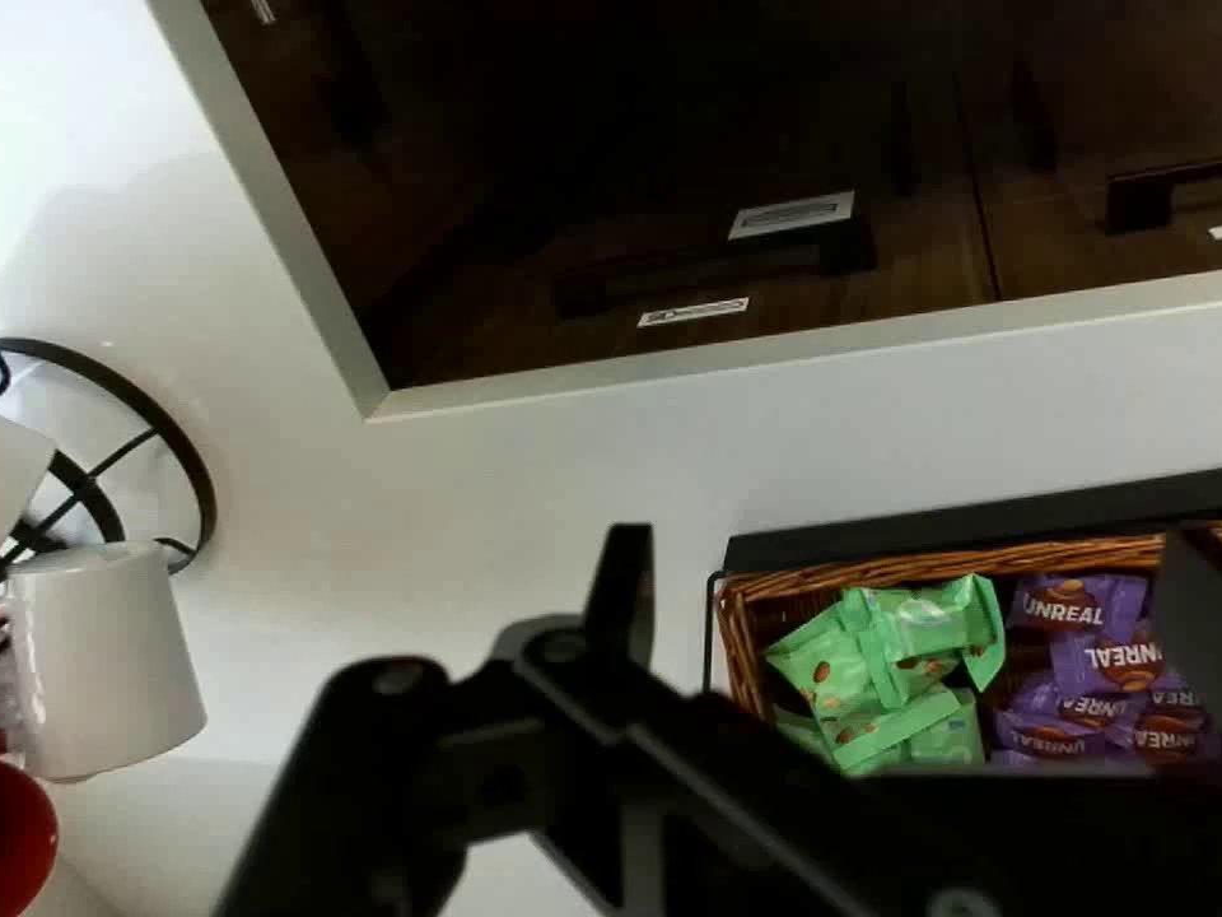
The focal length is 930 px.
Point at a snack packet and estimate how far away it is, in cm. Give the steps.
Position in the image: (816, 657)
Endpoints: (798, 628), (849, 711)
Size in the image = √((849 − 798)² + (711 − 628)²) = 97 px
Real size ≈ 6.1 cm
Depth = focal length × real size ÷ size in the image = 930 × 6.1 ÷ 97 = 58.5 cm
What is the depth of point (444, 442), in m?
0.576
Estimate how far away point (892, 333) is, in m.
0.510
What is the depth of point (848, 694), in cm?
57.1
